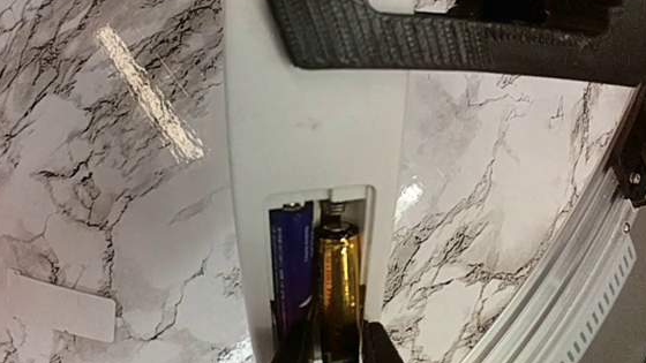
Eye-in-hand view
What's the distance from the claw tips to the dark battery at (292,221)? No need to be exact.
4 centimeters
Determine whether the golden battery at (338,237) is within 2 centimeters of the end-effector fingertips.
no
